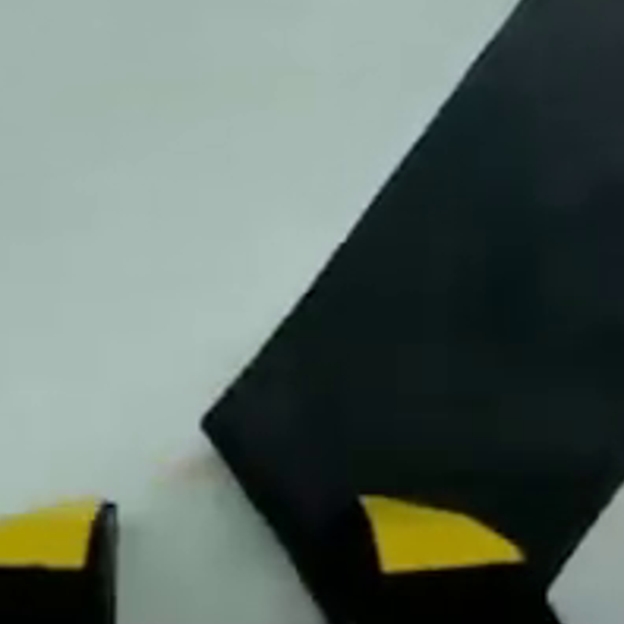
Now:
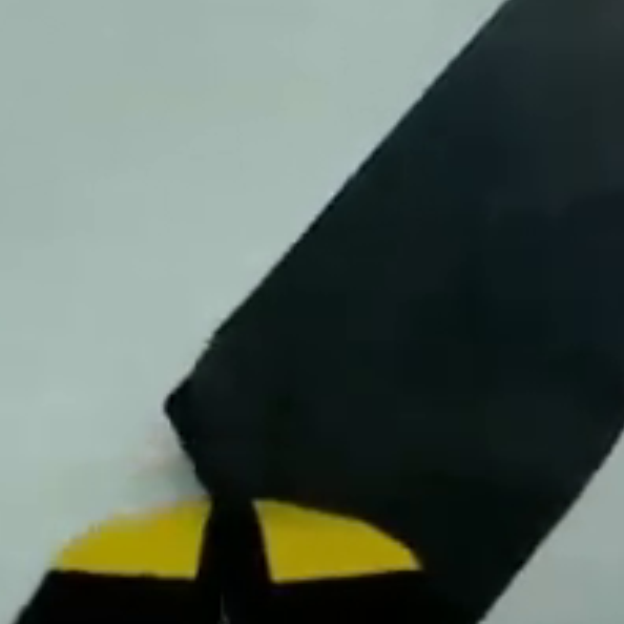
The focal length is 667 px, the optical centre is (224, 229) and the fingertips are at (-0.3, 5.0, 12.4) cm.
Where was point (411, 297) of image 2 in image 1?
[456, 288]
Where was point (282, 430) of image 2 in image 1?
[327, 425]
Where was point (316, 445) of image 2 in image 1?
[365, 439]
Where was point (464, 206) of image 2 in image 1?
[499, 196]
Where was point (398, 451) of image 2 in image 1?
[448, 442]
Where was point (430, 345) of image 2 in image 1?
[475, 335]
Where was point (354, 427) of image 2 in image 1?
[403, 419]
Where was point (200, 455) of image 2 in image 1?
[239, 457]
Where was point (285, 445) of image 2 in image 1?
[331, 440]
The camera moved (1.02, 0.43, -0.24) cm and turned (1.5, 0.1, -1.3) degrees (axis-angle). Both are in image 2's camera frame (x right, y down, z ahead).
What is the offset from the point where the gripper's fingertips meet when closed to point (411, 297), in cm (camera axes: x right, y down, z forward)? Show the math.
Same point in image 1: (456, 288)
Lens distortion: too large to triangulate
Estimated depth ≈ 16.8 cm
Right of the camera ≈ 4.9 cm
Down from the camera ≈ 1.8 cm
From the fingertips = (right, down, depth) - fingertips = (4.9, 1.8, 16.8) - (-0.3, 5.0, 12.4) = (5.2, -3.2, 4.4) cm
Is that point where the fingertips would close? no
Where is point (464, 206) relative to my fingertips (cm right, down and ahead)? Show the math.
Same point in image 1: (499, 196)
Lens distortion: too large to triangulate
Estimated depth ≈ 18.7 cm
Right of the camera ≈ 7.1 cm
Down from the camera ≈ -0.7 cm
From the fingertips = (right, down, depth) - fingertips = (7.1, -0.7, 18.7) - (-0.3, 5.0, 12.4) = (7.4, -5.7, 6.3) cm
Is that point where the fingertips would close? no
